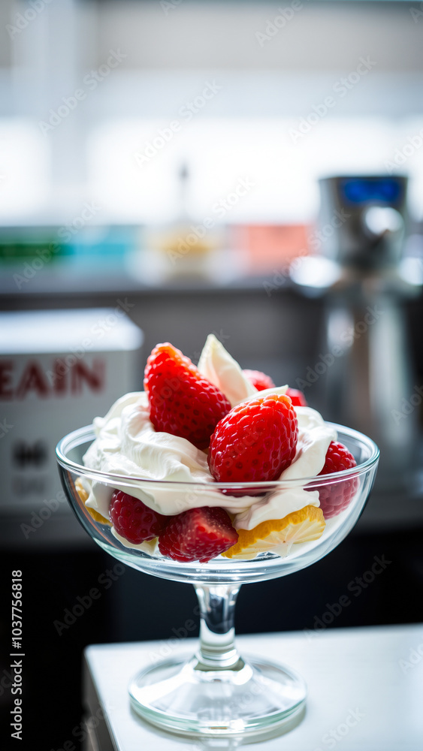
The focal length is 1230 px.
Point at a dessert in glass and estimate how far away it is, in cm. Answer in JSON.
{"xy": [216, 518], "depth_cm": 41.3}
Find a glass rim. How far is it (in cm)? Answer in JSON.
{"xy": [267, 485], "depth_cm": 40.7}
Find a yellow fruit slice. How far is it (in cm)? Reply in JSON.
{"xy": [279, 533], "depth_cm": 41.5}
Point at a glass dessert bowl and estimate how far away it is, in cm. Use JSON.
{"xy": [216, 585], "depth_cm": 44.0}
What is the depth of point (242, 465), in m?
0.425
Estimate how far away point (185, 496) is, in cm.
41.2
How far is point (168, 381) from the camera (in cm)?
47.0
